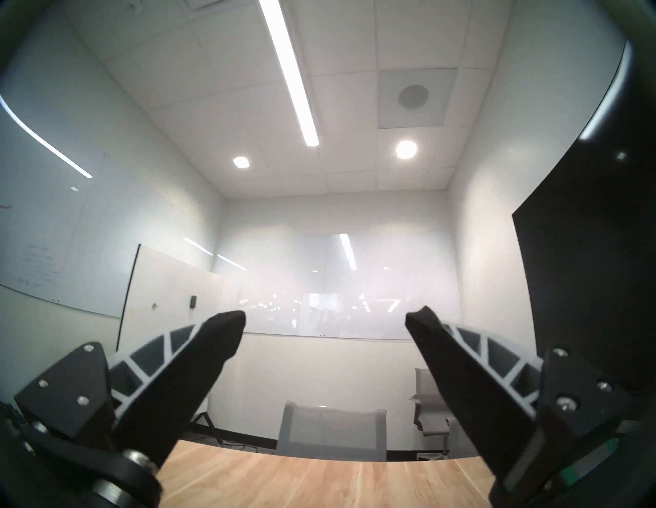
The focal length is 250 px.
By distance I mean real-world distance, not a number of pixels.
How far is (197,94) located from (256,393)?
3052mm

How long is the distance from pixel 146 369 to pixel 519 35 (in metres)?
2.147

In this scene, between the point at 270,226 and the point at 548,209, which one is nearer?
the point at 548,209

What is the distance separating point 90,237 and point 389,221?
3008 mm

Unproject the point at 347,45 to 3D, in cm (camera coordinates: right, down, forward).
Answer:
(16.2, -142.3, 160.0)

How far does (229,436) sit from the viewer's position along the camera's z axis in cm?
244.4

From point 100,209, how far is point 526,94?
317.2 cm

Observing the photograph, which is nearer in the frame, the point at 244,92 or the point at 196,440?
the point at 244,92

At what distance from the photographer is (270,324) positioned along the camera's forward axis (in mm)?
2833

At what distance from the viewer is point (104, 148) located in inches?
70.45

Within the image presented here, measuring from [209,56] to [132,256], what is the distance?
1.816 m

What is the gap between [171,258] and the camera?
220.3cm

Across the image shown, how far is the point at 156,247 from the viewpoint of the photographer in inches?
92.54

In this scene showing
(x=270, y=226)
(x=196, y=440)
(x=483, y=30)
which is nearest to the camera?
(x=483, y=30)

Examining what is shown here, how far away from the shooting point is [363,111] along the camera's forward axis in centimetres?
213.1

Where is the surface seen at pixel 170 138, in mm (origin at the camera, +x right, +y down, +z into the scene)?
(-1709, -1194, 2542)

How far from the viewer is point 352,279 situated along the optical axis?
9.417 feet

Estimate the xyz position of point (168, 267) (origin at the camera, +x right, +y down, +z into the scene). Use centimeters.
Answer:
(-142.7, 19.4, 216.7)

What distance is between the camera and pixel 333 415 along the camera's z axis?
3.213 ft

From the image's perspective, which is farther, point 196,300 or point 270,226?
point 270,226

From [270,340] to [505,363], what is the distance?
2.959m

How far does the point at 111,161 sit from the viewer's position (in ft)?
6.119

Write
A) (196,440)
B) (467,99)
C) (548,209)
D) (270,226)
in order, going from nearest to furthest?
(548,209) < (467,99) < (196,440) < (270,226)
